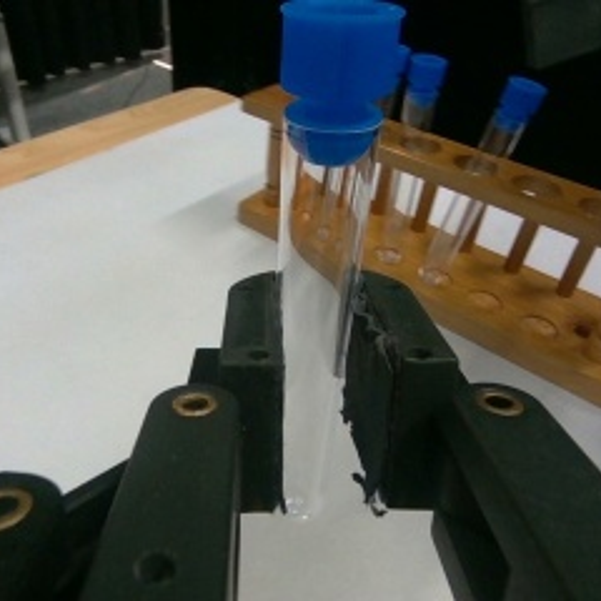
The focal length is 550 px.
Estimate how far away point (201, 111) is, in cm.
56.1
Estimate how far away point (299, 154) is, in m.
0.069
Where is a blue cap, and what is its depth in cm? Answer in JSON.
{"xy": [522, 93], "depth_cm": 23.5}
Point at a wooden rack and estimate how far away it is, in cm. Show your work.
Location: (569, 334)
Edges: (497, 351), (556, 178)
Size in pixels = sqrt((556 - 497)^2 + (351 - 178)^2) = 183 px
Physical size: about 9.0 cm
Distance = focal length * physical size / size in pixels = 550 * 9.0 / 183 = 27.0 cm
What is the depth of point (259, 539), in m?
0.205
